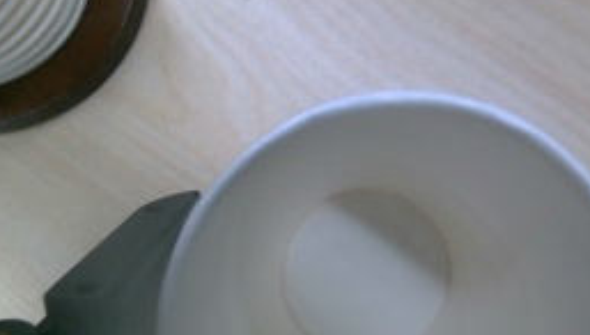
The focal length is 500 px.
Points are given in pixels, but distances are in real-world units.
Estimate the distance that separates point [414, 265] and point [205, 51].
0.10 meters
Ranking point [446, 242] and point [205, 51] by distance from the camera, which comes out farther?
Point [205, 51]
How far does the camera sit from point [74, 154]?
0.17 meters
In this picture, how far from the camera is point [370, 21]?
0.17 meters
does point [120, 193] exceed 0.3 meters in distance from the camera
No
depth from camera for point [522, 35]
0.16 meters
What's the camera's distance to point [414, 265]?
0.15 meters
